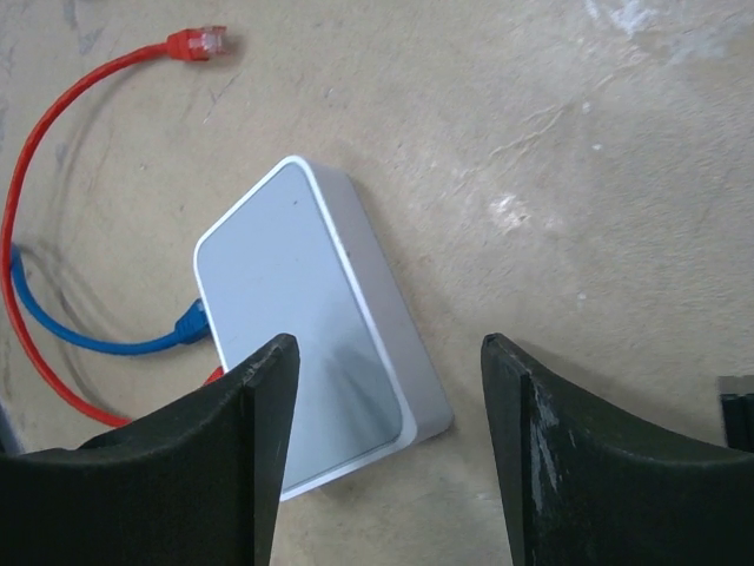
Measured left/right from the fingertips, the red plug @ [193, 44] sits 8.7 cm to the left.
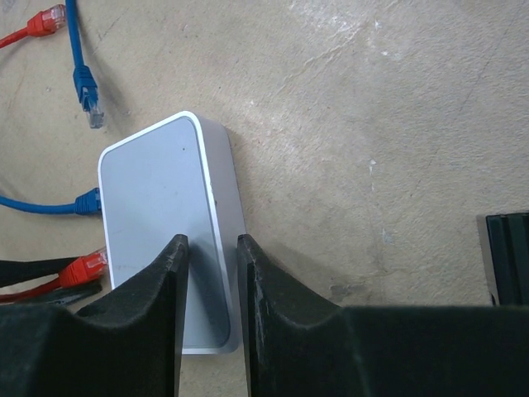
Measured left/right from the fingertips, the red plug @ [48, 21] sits 11.6 cm to the left.
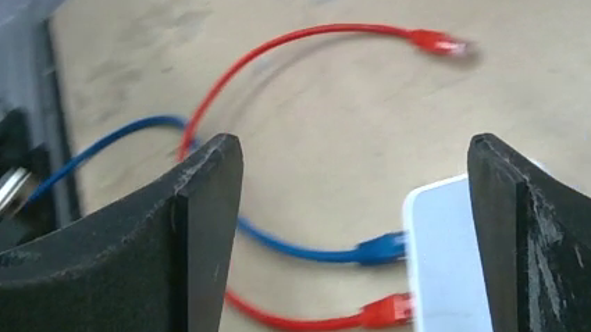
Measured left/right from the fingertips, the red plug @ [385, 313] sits 1.3 cm to the right.
